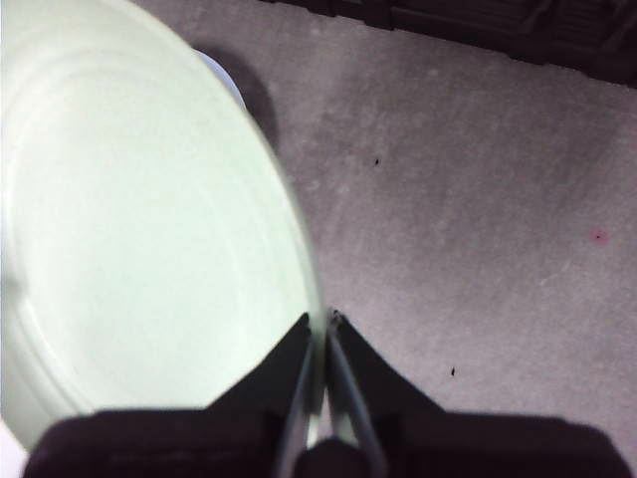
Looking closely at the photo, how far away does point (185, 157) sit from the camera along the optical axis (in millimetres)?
156

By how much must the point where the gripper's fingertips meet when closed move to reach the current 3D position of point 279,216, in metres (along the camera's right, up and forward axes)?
(-0.015, 0.033, 0.010)

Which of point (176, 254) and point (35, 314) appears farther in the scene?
point (35, 314)

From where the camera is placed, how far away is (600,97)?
0.975 feet

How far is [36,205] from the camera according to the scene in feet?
0.635

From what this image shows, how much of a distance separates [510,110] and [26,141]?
11.40 inches

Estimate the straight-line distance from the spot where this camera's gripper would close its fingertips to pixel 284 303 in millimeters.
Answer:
23

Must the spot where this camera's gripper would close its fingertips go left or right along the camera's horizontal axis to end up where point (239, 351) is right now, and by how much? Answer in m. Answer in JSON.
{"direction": "left", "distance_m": 0.032}

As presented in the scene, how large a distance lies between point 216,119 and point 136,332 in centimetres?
9.9

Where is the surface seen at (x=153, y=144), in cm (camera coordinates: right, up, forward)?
(-6.1, 3.3, 16.0)

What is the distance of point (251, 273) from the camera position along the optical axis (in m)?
0.158

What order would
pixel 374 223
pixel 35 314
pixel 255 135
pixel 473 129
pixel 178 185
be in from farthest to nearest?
pixel 374 223 → pixel 473 129 → pixel 35 314 → pixel 178 185 → pixel 255 135

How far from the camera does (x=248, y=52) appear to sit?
0.399 metres

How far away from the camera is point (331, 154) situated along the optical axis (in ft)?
1.203

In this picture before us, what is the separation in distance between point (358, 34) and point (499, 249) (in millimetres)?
201

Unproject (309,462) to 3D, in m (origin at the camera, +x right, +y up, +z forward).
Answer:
(-0.003, -0.034, 0.068)

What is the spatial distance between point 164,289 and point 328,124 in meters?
0.232

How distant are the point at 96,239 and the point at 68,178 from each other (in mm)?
27

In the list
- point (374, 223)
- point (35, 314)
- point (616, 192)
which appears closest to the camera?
point (35, 314)

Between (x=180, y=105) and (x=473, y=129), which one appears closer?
(x=180, y=105)

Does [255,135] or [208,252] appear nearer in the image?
[255,135]

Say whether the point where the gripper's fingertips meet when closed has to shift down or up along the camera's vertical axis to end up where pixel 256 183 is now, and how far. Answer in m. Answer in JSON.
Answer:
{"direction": "up", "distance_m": 0.043}

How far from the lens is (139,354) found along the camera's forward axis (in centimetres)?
18.9

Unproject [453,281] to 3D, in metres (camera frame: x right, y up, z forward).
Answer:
(0.093, -0.032, 0.329)

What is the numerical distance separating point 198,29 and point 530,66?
0.954 ft

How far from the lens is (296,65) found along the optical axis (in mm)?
381

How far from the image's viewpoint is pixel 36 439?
19.8 centimetres
